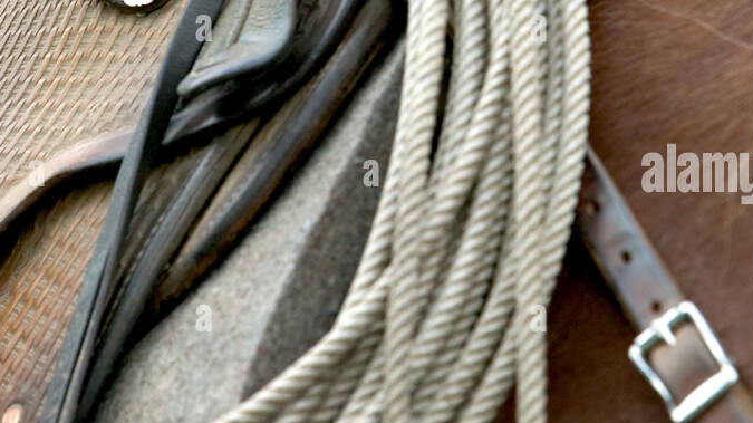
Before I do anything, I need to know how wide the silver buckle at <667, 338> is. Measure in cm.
About 3.2 centimeters

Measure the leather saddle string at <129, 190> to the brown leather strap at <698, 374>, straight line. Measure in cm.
About 19.8 centimeters

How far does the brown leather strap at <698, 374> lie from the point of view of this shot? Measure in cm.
About 66.4 centimeters

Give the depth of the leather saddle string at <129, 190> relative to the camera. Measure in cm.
About 73.6 centimeters

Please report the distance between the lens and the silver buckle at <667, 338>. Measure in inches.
About 26.4 inches

